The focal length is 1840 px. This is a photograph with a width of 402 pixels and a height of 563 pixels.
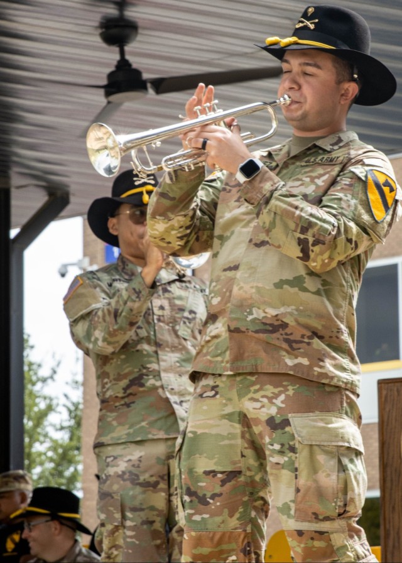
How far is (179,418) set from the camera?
8.25 m

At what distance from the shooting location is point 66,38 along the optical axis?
32.3 feet

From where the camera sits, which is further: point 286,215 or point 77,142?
point 77,142

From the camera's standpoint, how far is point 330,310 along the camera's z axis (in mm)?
5591

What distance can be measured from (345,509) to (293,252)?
77 cm

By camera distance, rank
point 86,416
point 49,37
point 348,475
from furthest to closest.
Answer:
point 86,416 → point 49,37 → point 348,475

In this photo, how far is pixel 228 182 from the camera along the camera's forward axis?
247 inches

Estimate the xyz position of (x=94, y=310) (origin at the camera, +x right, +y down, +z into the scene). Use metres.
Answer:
(-0.49, 0.13, 8.40)

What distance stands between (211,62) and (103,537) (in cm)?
331

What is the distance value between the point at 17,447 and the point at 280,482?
8.57m

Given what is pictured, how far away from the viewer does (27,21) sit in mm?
9448

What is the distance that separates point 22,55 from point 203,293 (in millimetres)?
2070

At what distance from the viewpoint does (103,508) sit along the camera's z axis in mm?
8220

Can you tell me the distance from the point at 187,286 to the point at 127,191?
0.55 metres

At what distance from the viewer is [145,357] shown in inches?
333

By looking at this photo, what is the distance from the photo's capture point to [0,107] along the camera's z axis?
11512mm

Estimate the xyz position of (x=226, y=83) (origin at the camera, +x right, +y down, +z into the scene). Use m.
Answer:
(0.15, -1.13, 10.48)

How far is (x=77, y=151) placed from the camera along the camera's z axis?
1287 centimetres

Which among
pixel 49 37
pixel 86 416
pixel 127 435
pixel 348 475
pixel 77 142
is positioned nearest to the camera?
pixel 348 475

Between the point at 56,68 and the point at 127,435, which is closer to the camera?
the point at 127,435

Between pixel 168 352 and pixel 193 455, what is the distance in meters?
2.90

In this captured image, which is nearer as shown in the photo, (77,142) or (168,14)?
(168,14)

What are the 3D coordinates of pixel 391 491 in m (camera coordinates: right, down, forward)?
(0.62, 0.68, 5.99)
